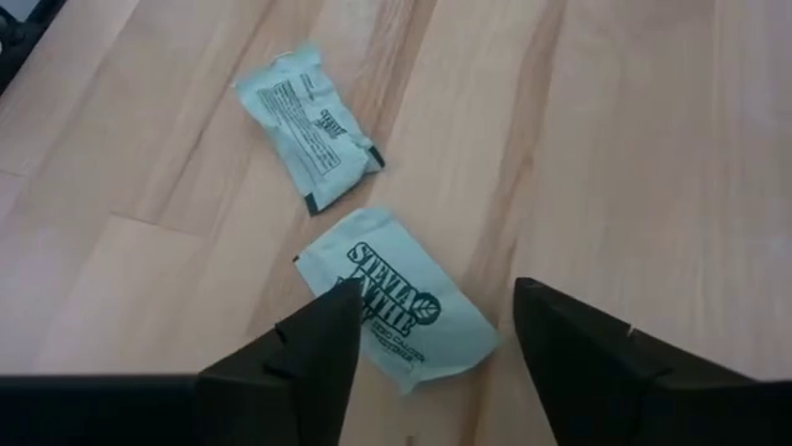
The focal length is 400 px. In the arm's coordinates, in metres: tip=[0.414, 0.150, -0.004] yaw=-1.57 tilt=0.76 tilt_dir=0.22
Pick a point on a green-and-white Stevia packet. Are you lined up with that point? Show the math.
Green-and-white Stevia packet: pixel (396, 304)
Spot straight below the gripper: (436, 294)
Error right in the picture ≈ -0.011 m
Error up in the picture ≈ -0.002 m
Picture right, in the arm's axes = (cos(yaw), sin(yaw)) = (cos(-1.57), sin(-1.57)) = (0.001, -1.000)
Picture up, in the arm's axes = (-sin(yaw), cos(yaw)) = (1.000, 0.001)
Move = error right × picture right + error up × picture up = -0.011 × (0.001, -1.000) + (-0.002) × (1.000, 0.001) = (-0.002, 0.011) m
New position = tip + move = (0.414, 0.150) + (-0.002, 0.011) = (0.412, 0.161) m
Length of the move = √((-0.002)² + 0.011²) = 0.011 m
Lined up (within 0.02 m)? 0.011 < 0.02, so yes
